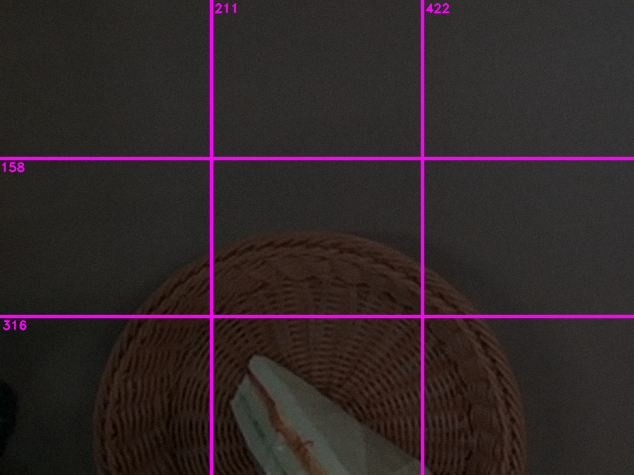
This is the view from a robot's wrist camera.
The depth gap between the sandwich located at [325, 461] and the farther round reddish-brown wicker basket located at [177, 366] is 10.1 cm.
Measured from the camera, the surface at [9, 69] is 63.3 cm away.
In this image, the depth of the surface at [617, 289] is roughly 57.5 cm.
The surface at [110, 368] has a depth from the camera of 58.8 cm.
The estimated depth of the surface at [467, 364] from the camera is 57.1 cm.
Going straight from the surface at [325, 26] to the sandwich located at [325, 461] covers 29.4 cm.
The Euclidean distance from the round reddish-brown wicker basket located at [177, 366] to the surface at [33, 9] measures 26.8 cm.
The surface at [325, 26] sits 59.2 cm from the camera.
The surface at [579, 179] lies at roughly 57.2 cm from the camera.
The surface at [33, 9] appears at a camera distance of 62.6 cm.
